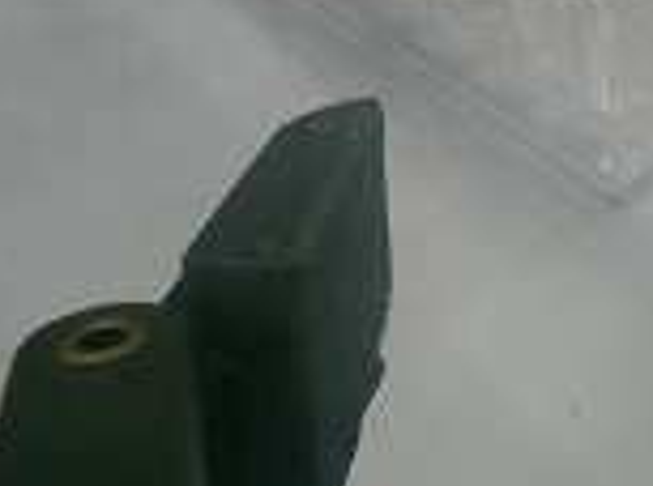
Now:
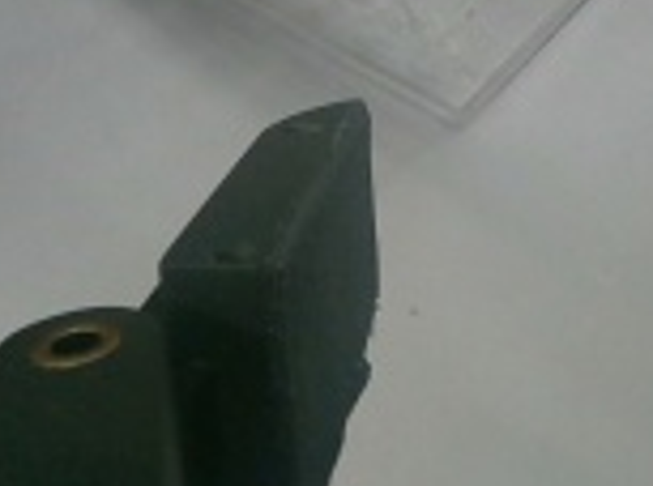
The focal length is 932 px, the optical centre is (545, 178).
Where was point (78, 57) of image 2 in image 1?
[210, 86]
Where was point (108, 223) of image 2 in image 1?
hidden
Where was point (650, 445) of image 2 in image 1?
out of view
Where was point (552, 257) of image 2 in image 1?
out of view
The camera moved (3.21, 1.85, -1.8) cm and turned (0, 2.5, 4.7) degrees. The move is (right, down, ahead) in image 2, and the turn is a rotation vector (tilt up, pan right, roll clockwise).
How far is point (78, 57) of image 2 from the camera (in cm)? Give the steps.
In image 1: (210, 86)
Lens distortion: small
Without the rotation = (210, 86) rotated by (0, -2.5, -4.7) degrees = (157, 114)
Parallax in x = 157 − 78 = 79 px
Pixels from centre = 157 − 545 = -388 px
Depth = (focal length × move right − pixels from centre × move ahead) ÷ parallax = (932 × 3.21 − (-388) × (-1.8)) ÷ 79 = (2991.72 − 698.4) ÷ 79 = 2293.32 ÷ 79 = 29.0 cm
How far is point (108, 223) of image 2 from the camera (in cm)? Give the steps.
In image 1: hidden, so can't triangulate
Depth by eye ≈ 24.3 cm
